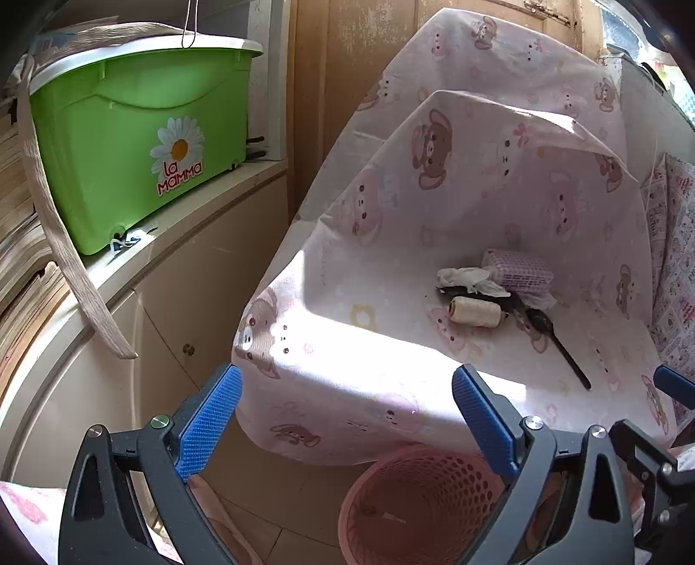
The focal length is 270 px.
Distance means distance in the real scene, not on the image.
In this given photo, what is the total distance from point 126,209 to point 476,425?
42.3 centimetres

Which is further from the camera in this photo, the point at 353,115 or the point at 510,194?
the point at 353,115

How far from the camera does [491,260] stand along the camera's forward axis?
250 mm

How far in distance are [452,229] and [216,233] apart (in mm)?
362

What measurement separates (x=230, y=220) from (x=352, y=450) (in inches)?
17.37

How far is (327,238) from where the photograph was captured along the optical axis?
0.261m

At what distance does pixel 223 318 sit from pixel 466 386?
482mm

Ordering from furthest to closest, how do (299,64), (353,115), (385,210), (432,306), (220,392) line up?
(299,64) > (353,115) > (385,210) > (432,306) > (220,392)

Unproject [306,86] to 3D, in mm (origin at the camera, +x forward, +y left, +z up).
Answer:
(544, 104, 534)

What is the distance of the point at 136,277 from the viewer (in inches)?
10.43

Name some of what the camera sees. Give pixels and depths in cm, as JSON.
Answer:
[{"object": "cream cabinet shelf", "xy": [183, 230], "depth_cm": 32.6}]

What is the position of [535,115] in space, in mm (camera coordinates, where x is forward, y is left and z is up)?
(181, -200, 184)

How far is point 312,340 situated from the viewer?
209 mm

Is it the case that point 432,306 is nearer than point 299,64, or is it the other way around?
point 432,306

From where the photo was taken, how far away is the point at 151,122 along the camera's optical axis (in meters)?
0.233

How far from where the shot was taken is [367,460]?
0.401m

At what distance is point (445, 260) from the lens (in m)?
0.289

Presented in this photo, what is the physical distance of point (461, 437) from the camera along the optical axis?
16.2 cm
